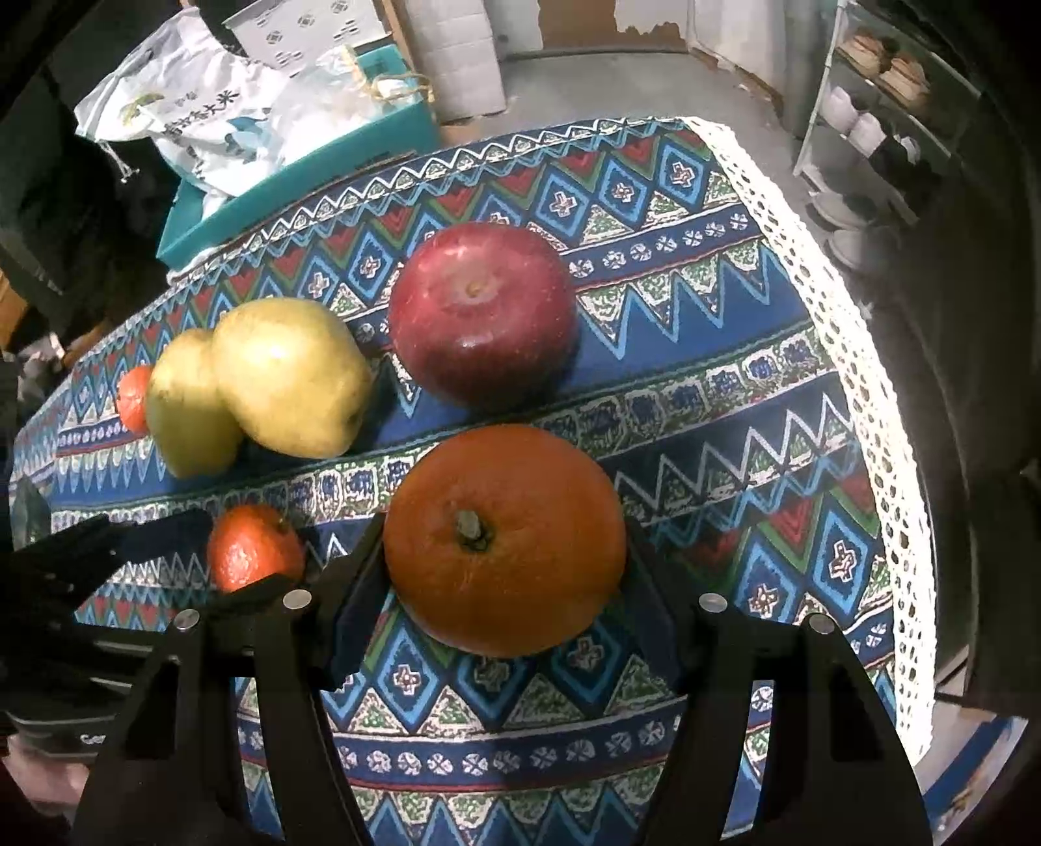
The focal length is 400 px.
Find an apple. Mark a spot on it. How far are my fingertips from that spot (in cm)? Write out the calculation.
Where the fingertips would meet: pixel (506, 531), depth: about 12.9 cm
Apple: pixel (482, 313), depth: about 12.0 cm
Forward = object depth - fingertip depth = 12.0 - 12.9 = -0.9 cm
Right of the fingertips: about -0.8 cm
Down from the fingertips: about -6.9 cm
Straight-line distance = sqrt(forward^2 + right^2 + down^2) = sqrt((-0.9)^2 + (-0.8)^2 + (-6.9)^2) = 7.0 cm
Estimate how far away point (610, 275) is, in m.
0.175
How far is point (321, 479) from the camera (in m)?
0.176
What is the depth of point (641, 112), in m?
0.780
